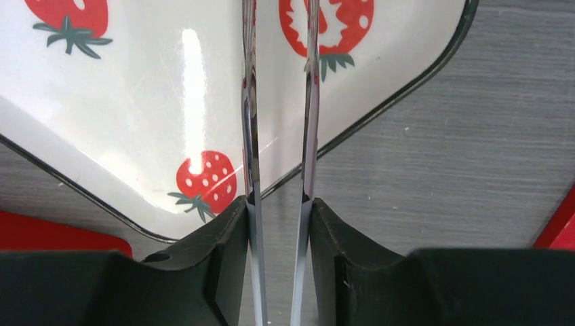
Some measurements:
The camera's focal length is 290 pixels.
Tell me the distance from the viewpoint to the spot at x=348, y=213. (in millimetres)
222 mm
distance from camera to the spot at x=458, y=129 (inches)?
6.9 in
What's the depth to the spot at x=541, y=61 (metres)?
0.151 m
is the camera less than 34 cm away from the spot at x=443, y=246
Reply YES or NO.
YES
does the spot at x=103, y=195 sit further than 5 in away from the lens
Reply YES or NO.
YES
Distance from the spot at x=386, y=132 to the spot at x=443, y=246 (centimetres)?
11.7 cm
